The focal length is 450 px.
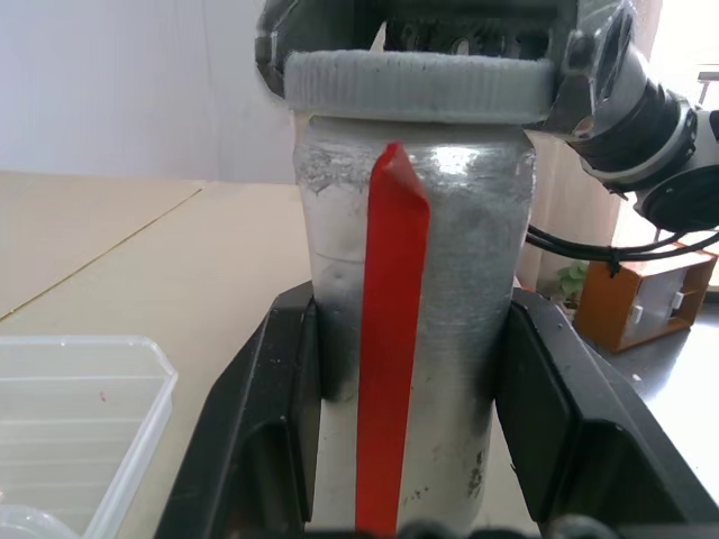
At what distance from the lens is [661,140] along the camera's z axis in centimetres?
25.0

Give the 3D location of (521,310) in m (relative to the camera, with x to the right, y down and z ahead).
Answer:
(0.028, 0.007, 0.078)

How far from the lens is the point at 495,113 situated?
0.208ft

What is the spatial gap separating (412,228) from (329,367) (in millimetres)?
33

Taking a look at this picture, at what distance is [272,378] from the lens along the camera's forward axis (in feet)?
0.210

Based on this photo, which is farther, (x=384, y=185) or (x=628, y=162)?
(x=628, y=162)

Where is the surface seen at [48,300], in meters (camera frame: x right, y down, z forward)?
(-0.265, 0.025, 0.370)

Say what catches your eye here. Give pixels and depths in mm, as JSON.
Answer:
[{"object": "jar", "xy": [449, 282], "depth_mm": 71}]

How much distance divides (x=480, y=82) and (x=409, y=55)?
0.011m

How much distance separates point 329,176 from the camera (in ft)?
0.226

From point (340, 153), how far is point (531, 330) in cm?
4.2

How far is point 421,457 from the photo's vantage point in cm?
8.4

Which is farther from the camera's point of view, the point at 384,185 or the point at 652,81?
the point at 652,81

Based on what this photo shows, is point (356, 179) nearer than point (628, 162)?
Yes

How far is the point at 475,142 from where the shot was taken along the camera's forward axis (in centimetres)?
6.5

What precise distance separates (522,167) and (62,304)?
0.405m

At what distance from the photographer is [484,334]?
7.7 centimetres

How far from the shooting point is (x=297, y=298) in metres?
0.084
